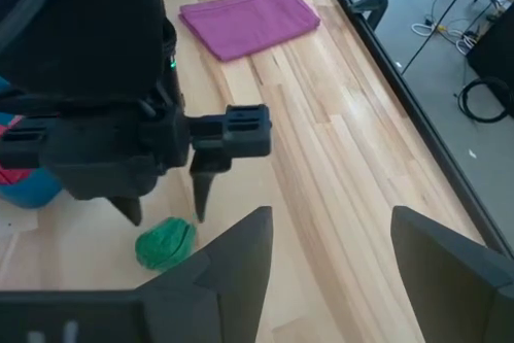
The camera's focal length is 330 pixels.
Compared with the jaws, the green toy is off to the left.
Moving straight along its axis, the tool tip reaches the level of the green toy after 0.168 m.
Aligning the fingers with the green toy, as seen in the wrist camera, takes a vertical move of 0.130 m down.
